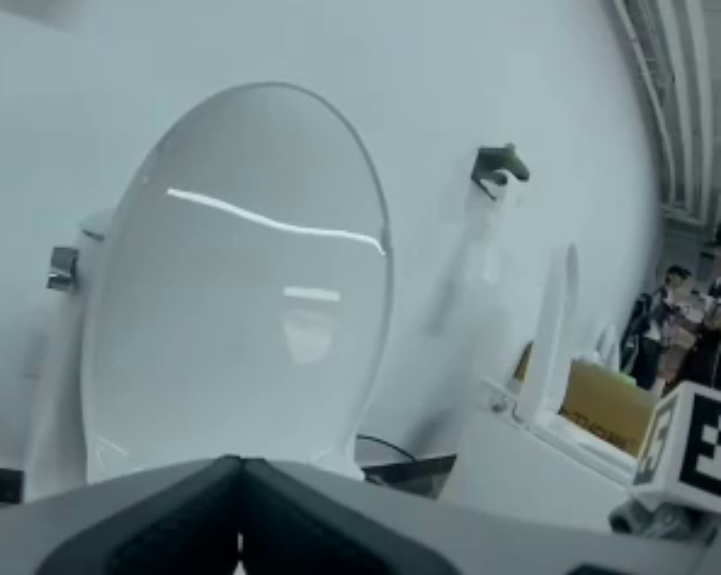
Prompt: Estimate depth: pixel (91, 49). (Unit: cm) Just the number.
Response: 37.5

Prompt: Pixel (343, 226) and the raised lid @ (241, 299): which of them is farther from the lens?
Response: pixel (343, 226)

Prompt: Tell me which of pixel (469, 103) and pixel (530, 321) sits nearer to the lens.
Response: pixel (469, 103)

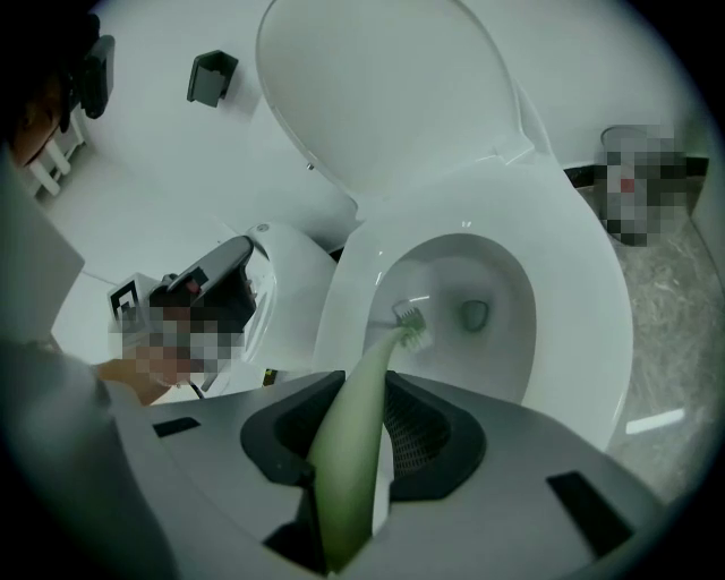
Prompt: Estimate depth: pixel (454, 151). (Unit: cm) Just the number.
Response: 20.0

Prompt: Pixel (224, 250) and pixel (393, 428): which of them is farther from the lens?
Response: pixel (224, 250)

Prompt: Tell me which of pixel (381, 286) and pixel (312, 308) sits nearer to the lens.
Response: pixel (381, 286)

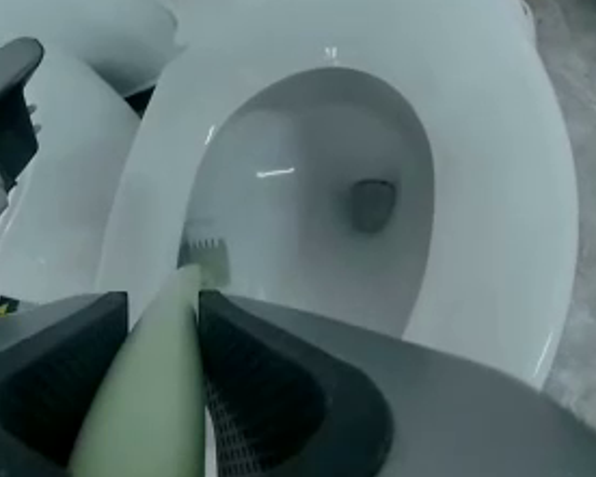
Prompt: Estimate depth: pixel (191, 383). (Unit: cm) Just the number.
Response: 9.9

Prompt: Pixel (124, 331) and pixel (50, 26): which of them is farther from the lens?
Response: pixel (50, 26)

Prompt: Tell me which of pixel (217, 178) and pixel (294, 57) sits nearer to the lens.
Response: pixel (294, 57)

